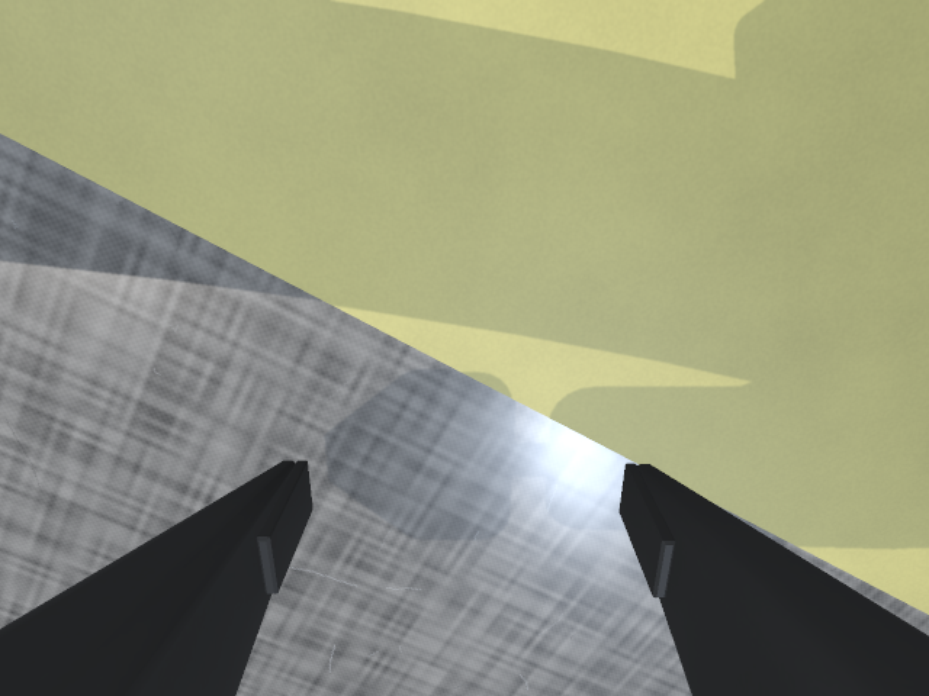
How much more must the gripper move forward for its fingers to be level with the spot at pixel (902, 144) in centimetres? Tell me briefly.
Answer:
Roughly 1.1 cm.
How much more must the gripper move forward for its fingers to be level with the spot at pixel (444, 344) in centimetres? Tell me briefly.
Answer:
Roughly 0.9 cm.
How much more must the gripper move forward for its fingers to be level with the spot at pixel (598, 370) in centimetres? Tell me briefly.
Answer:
Roughly 0.9 cm.
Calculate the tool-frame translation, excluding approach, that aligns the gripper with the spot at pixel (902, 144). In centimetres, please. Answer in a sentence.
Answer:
Go 7.7 cm right and 6.5 cm up.
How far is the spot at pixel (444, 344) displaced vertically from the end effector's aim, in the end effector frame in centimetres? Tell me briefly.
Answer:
Just 2.7 cm up.
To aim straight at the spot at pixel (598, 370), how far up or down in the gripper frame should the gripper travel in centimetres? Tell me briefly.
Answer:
Just 2.2 cm up.
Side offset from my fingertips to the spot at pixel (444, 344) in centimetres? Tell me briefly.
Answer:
Roughly 0.4 cm left.
